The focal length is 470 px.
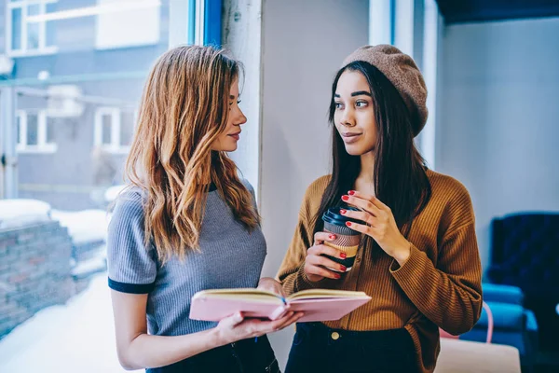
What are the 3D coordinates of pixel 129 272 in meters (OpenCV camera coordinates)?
(-0.31, 0.18, 0.96)

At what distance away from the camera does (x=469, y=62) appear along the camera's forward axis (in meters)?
4.68

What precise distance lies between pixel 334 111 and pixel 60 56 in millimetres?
800

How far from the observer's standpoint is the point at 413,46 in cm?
349

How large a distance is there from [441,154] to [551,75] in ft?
3.98

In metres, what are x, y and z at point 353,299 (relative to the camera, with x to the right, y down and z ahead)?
(0.14, 0.21, 0.87)

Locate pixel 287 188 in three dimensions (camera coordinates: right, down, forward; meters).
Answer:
(0.03, 0.01, 1.75)

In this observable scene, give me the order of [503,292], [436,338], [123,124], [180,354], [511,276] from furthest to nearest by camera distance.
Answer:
[511,276] > [503,292] > [123,124] > [436,338] > [180,354]

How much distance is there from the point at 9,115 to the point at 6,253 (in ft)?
1.06

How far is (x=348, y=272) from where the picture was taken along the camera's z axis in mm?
1279

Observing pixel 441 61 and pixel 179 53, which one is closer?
pixel 179 53

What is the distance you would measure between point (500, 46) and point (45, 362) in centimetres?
470

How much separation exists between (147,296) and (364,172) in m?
0.73

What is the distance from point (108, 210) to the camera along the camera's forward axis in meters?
1.08

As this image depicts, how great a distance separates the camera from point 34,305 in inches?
48.1

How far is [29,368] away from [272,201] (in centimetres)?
86

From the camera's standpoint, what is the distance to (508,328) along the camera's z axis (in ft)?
9.90

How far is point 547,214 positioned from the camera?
4.29 m

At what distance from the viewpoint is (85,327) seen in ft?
4.81

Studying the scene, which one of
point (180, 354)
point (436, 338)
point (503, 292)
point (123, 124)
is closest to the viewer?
point (180, 354)

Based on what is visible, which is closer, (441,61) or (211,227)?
(211,227)

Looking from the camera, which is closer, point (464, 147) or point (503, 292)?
point (503, 292)

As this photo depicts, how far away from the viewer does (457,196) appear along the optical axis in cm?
125
